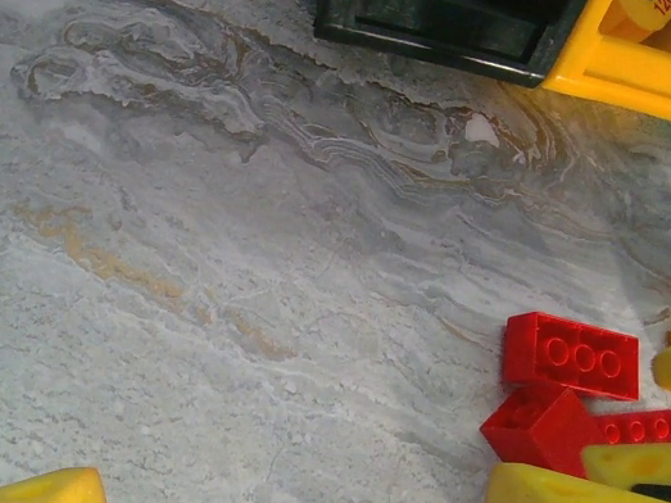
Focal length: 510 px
Input: If this photo were printed and then turned round through a full circle, which side would the orange-yellow bin at (626, 67) be on, right or left?
A) left
B) right
Output: B) right
Input: If a pan meant to centre the orange-yellow bin at (626, 67) went the wrong way, which edge of the view would the orange-yellow bin at (626, 67) drift toward, right or left?
A) left
B) right
Output: B) right
